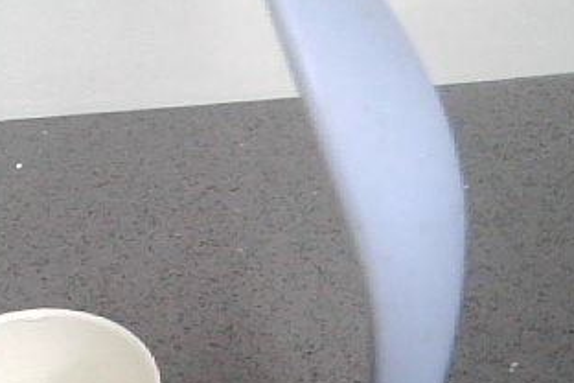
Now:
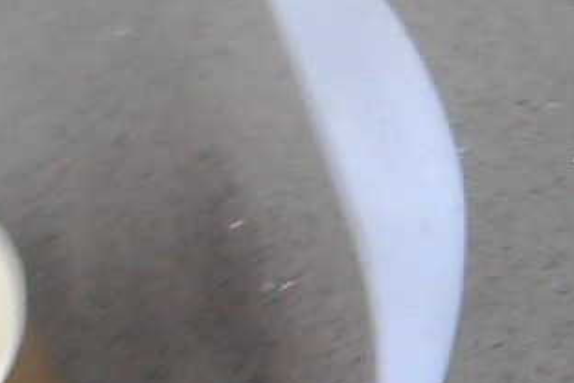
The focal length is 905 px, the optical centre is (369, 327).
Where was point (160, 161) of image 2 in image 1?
[259, 349]
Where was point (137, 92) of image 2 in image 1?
[246, 295]
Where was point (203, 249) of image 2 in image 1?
out of view
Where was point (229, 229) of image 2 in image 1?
out of view
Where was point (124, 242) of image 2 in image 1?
out of view
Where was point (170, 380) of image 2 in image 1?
out of view
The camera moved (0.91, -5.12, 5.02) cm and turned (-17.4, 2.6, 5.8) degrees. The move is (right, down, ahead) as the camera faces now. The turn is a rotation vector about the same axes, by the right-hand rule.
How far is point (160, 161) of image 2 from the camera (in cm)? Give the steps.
Same point in image 1: (259, 349)
Lens distortion: small
Without the rotation = (259, 349) rotated by (17.4, -2.6, -5.8) degrees = (200, 81)
Shift in y = 81 - 161 = -80 px
Pixels from centre = 81 - 327 = -246 px
Depth = (focal length * move down - pixels from centre * move ahead) / shift = (905 * (-5.12) - (-246) * 5.02) / (-80) = (-4633.6 - (-1234.92)) / (-80) = -3398.68 / (-80) = 42.5 cm
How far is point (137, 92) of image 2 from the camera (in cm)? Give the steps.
Same point in image 1: (246, 295)
Lens distortion: small
Without the rotation = (246, 295) rotated by (17.4, -2.6, -5.8) degrees = (178, 23)
Shift in y = 23 - 92 = -69 px
Pixels from centre = 23 - 327 = -304 px
Depth = (focal length * move down - pixels from centre * move ahead) / shift = (905 * (-5.12) - (-304) * 5.02) / (-69) = (-4633.6 - (-1526.08)) / (-69) = -3107.52 / (-69) = 45.0 cm
